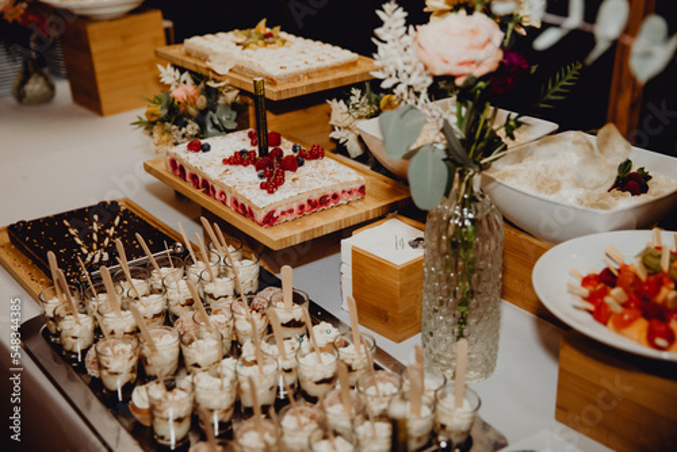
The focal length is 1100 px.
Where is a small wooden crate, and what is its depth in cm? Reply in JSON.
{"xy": [387, 291], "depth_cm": 122.3}
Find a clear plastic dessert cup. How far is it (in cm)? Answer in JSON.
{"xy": [217, 397], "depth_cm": 108.1}
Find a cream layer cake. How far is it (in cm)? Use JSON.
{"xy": [266, 176], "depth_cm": 140.4}
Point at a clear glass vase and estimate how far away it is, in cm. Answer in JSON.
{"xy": [462, 279], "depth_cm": 112.0}
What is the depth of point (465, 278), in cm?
111.9
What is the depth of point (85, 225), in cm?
148.9
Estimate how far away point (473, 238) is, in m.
1.107
